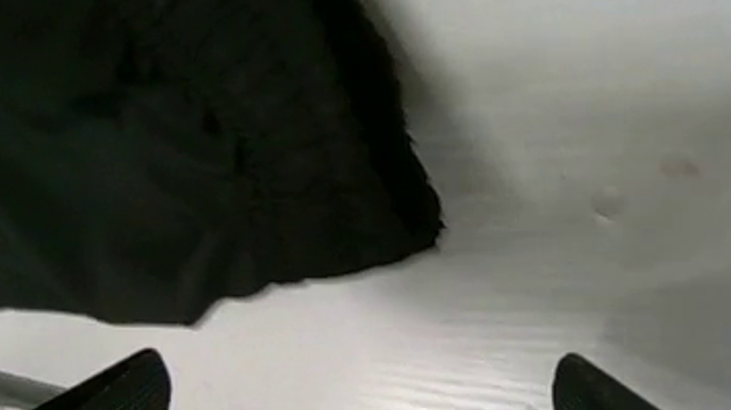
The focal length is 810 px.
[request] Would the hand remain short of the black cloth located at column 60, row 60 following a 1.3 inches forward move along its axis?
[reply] yes
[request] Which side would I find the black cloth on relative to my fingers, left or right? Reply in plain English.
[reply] Relative to the end effector, the black cloth falls on the left.
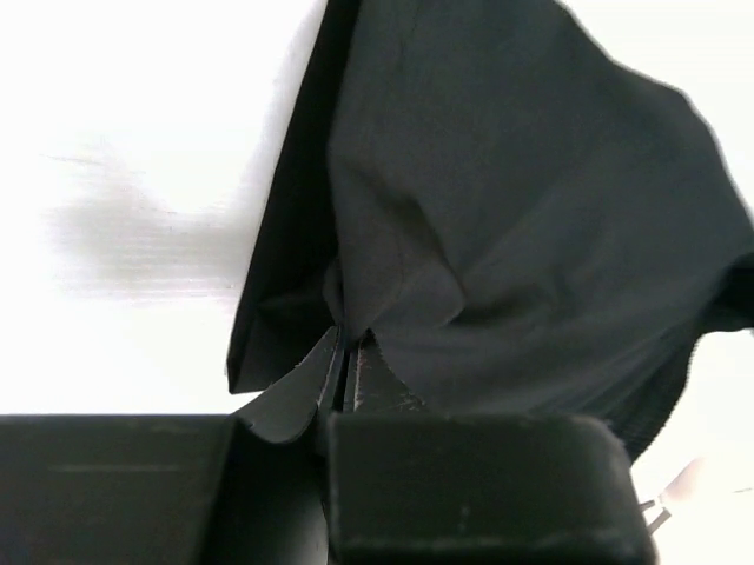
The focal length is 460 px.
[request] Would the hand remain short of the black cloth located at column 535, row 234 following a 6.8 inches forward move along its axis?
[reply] no
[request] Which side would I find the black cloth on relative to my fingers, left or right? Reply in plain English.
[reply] Relative to the end effector, the black cloth falls on the right.
